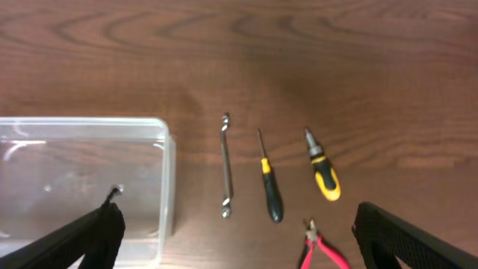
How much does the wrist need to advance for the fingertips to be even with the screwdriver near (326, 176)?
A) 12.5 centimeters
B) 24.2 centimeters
B)
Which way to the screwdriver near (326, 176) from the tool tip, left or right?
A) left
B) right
B)
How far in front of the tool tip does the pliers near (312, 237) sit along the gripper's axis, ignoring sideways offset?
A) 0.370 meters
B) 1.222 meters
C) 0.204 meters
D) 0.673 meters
C)
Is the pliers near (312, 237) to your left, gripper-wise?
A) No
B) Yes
A)
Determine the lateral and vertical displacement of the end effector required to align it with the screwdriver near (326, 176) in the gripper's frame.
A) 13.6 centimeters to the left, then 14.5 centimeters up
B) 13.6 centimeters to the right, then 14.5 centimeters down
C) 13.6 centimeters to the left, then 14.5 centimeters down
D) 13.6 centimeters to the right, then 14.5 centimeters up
B)
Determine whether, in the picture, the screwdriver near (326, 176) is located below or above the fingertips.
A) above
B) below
A)
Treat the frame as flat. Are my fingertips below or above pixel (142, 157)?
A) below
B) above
A)
